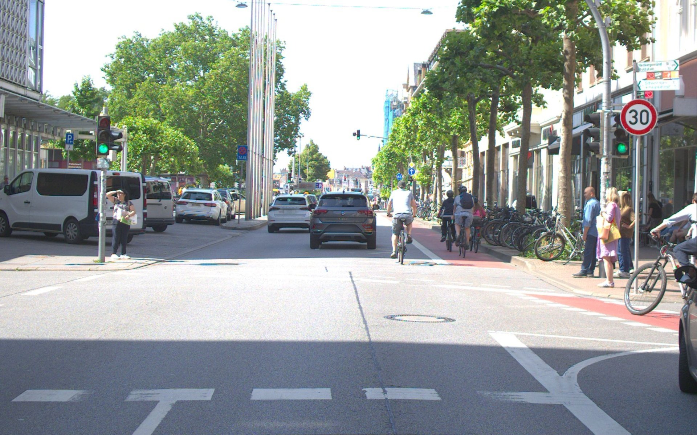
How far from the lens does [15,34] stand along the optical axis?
47.0 meters

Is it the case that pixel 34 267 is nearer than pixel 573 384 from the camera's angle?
No

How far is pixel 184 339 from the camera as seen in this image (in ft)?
41.6

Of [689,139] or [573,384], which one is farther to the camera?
[689,139]

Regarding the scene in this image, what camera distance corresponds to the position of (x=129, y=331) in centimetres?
1328

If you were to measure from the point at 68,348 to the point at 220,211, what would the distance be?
3957cm

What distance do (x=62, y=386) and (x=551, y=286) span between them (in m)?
13.2

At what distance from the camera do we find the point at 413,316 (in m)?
15.1

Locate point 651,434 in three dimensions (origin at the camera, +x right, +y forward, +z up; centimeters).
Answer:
(205, 835, -148)

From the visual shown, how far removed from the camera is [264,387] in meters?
9.86

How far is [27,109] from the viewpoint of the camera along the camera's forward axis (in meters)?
49.2

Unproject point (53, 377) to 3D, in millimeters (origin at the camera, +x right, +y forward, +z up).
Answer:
(-2396, 10197, -1345)

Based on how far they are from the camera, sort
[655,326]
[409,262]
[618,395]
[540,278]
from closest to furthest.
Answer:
[618,395] → [655,326] → [540,278] → [409,262]

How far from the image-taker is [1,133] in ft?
161

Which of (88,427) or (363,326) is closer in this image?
(88,427)

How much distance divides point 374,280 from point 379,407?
1208cm

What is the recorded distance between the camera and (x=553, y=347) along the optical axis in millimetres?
12700

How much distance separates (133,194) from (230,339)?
1501 cm

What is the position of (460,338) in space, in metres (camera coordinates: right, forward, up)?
(1.21, 13.17, -1.32)

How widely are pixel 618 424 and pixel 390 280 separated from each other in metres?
12.5

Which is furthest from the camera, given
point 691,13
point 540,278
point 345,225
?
point 691,13

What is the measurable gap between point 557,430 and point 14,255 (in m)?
20.6

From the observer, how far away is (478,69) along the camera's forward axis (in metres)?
41.3
